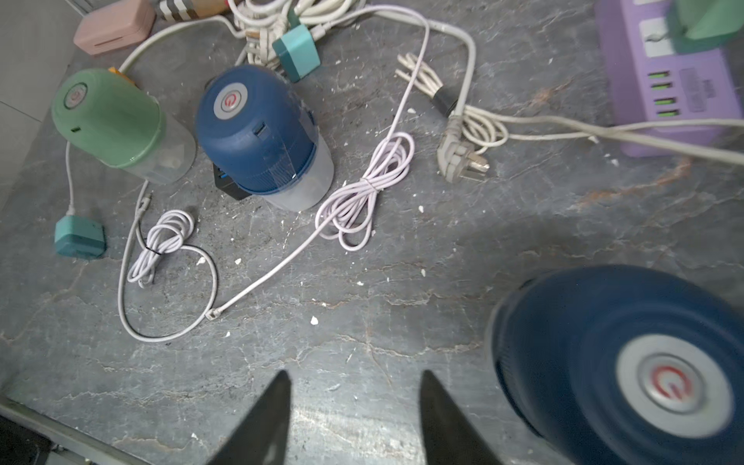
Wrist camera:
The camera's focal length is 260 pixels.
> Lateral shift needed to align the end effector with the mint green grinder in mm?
249 millimetres to the left
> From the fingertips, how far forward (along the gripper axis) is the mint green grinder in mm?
210 millimetres
